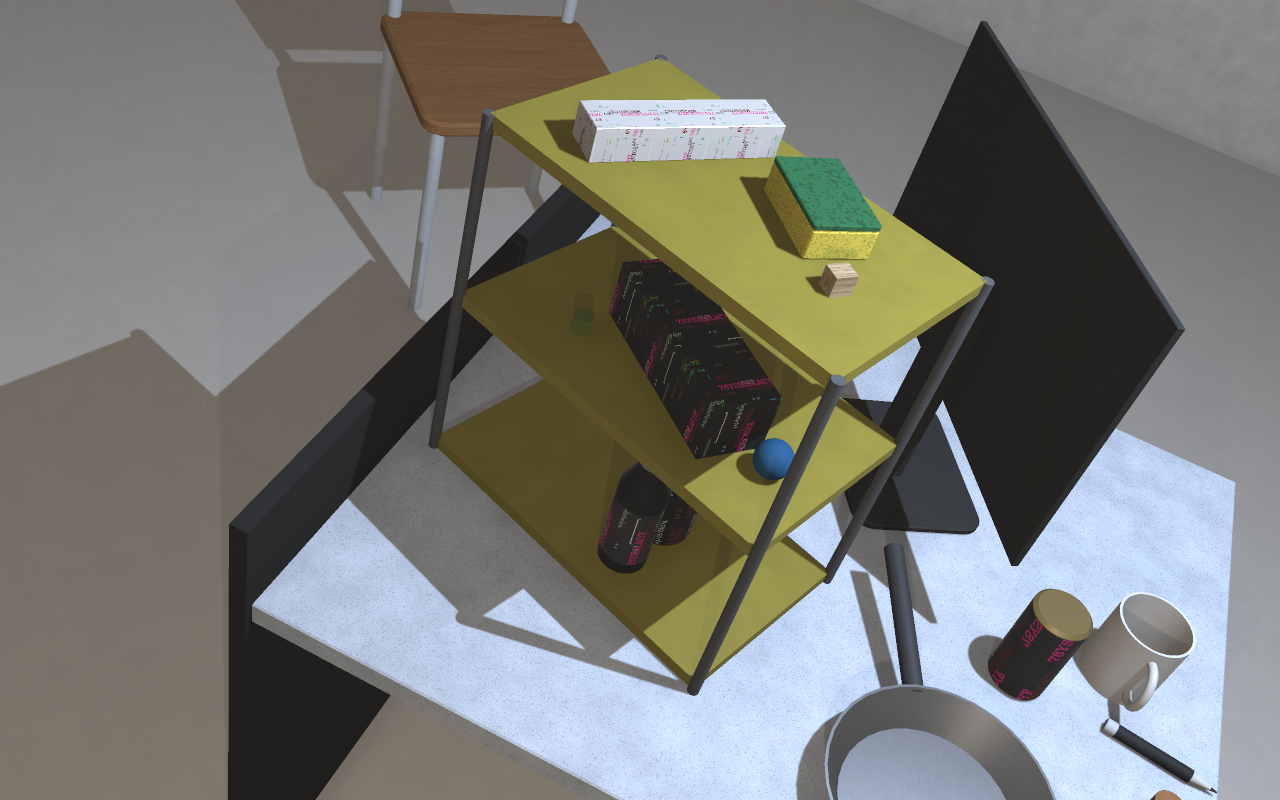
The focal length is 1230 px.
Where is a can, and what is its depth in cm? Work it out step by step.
Pixel: (1040, 644)
Opposite edges: (1001, 689), (1076, 598)
Size in pixels = sqrt((1076 - 1001)^2 + (689 - 598)^2) = 118 px
Physical size ≈ 13.2 cm
Distance = focal length * physical size / size in pixels = 1230 * 13.2 / 118 = 137.6 cm
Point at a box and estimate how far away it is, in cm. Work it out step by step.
Pixel: (676, 129)
Opposite edges: (573, 131), (783, 130)
Size in pixels = sqrt((783 - 573)^2 + (131 - 130)^2) = 210 px
Physical size ≈ 20.0 cm
Distance = focal length * physical size / size in pixels = 1230 * 20.0 / 210 = 117.1 cm
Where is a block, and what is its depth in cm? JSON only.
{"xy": [582, 322], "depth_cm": 124.5}
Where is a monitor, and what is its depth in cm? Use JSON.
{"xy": [1034, 326], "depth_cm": 127.7}
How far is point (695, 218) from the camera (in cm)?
107.1
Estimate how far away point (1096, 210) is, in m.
1.187
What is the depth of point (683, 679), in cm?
126.0
